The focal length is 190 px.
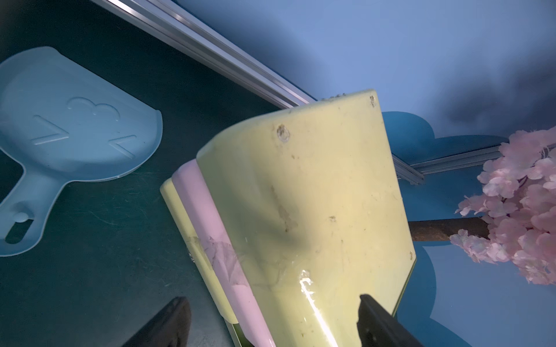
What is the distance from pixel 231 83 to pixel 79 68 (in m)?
0.203

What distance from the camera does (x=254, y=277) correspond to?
5.04 inches

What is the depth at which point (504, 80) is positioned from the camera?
1.151 ft

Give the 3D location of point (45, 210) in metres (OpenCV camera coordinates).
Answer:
(-0.225, 0.029, 0.189)

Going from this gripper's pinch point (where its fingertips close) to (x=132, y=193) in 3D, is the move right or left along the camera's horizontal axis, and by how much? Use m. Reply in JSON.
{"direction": "left", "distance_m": 0.183}

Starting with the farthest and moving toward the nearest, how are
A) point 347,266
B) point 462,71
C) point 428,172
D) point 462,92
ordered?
point 428,172 > point 462,92 > point 462,71 > point 347,266

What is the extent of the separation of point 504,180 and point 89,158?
0.630 meters

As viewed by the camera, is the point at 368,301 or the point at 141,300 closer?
the point at 368,301

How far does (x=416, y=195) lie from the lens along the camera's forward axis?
2.250 feet

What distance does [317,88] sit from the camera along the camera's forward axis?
0.414 m

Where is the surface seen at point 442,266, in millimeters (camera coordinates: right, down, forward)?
(544, 267, 632)

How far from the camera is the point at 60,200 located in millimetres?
208

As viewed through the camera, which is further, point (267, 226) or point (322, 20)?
point (322, 20)

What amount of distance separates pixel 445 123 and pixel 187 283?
632mm

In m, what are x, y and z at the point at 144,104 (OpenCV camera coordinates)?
(-0.179, -0.095, 0.264)

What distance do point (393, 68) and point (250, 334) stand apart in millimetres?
434

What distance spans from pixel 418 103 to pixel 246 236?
0.486m

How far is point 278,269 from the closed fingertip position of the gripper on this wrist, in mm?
23

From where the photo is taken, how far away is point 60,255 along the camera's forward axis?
0.203 m

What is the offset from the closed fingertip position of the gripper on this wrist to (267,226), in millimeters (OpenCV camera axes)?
(-5, -24, 20)

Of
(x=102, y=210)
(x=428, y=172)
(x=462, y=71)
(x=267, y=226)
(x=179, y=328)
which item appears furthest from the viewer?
(x=428, y=172)

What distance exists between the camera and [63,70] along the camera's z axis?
22.5 cm

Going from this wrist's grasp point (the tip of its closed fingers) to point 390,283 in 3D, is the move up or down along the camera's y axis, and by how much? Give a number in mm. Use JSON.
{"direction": "down", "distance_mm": 40}

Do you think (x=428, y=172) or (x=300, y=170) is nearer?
(x=300, y=170)

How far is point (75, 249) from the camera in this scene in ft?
0.691

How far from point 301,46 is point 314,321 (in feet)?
1.218

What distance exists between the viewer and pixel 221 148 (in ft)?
0.367
